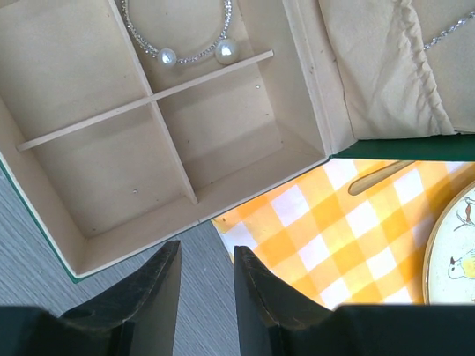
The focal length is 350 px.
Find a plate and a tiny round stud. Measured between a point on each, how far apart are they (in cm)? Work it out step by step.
Plate: at (458, 260), depth ≈ 33.1 cm
Tiny round stud: at (226, 52), depth ≈ 22.0 cm
Difference in the image plane ≈ 27.4 cm
Depth difference = 33.1 − 22.0 = 11.1 cm
Straight-line distance = √(difference in the image plane² + depth difference²) = √(27.4² + 11.1²) = 29.6 cm
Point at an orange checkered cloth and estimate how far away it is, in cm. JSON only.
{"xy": [343, 247], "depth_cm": 30.0}
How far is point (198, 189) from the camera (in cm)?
24.6
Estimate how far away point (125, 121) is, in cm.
22.3
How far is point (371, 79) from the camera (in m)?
0.178
